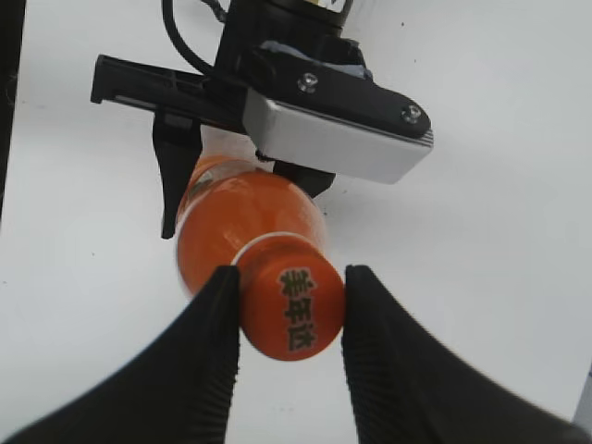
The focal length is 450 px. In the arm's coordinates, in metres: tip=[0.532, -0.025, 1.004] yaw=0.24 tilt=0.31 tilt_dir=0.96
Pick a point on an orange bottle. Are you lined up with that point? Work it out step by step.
Orange bottle: pixel (245, 217)
Where the gripper would land: (294, 300)
Error right in the picture ~ -0.001 m
Error up in the picture ~ 0.007 m
Picture right, in the arm's axes = (cos(yaw), sin(yaw)) = (cos(0.24), sin(0.24)) = (0.971, 0.238)
Picture up, in the arm's axes = (-sin(yaw), cos(yaw)) = (-0.238, 0.971)
Move = error right * picture right + error up * picture up = -0.001 * (0.971, 0.238) + 0.007 * (-0.238, 0.971) = (-0.003, 0.007) m
Goal = tip + move = (0.532, -0.025) + (-0.003, 0.007) = (0.529, -0.018) m
Length of the move = sqrt((-0.003)**2 + 0.007**2) = 0.008 m
Lined up (within 0.02 m)? 0.008 < 0.02, so yes
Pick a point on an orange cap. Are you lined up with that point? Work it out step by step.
Orange cap: pixel (292, 293)
Where the gripper would land: (294, 300)
Error right in the picture ~ 0.000 m
Error up in the picture ~ 0.003 m
Picture right, in the arm's axes = (cos(yaw), sin(yaw)) = (cos(0.24), sin(0.24)) = (0.971, 0.238)
Picture up, in the arm's axes = (-sin(yaw), cos(yaw)) = (-0.238, 0.971)
Move = error right * picture right + error up * picture up = 0.000 * (0.971, 0.238) + 0.003 * (-0.238, 0.971) = (-0.001, 0.003) m
Goal = tip + move = (0.532, -0.025) + (-0.001, 0.003) = (0.531, -0.022) m
Length of the move = sqrt((-0.001)**2 + 0.003**2) = 0.003 m
Lined up (within 0.02 m)? 0.003 < 0.02, so yes
